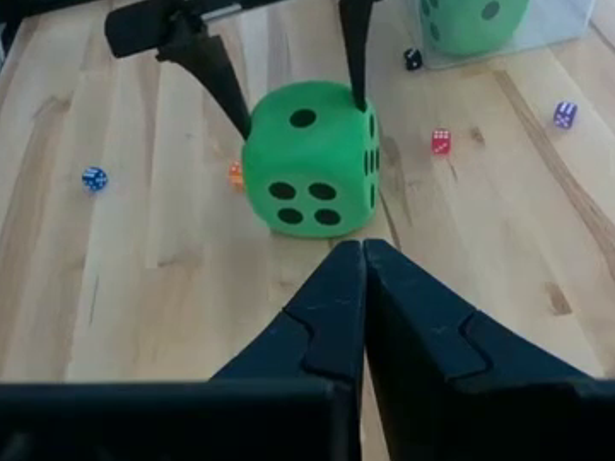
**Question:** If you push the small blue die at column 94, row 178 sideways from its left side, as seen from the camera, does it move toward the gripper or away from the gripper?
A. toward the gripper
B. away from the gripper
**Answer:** A

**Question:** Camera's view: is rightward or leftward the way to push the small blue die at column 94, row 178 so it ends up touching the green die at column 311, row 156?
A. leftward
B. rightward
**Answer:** B

